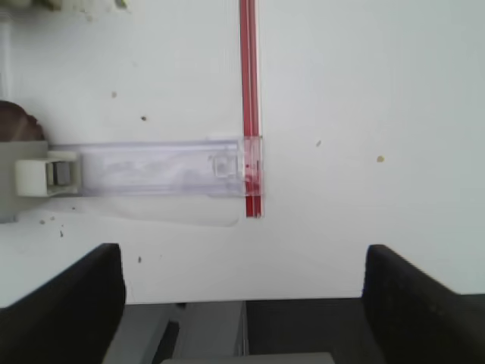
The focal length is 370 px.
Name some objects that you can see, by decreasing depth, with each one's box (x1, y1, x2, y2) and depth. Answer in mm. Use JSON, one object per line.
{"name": "clear plastic container", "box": [53, 136, 262, 196], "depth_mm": 245}
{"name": "red stick", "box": [240, 0, 261, 218], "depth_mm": 236}
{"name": "brown round object", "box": [0, 101, 45, 143], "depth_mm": 204}

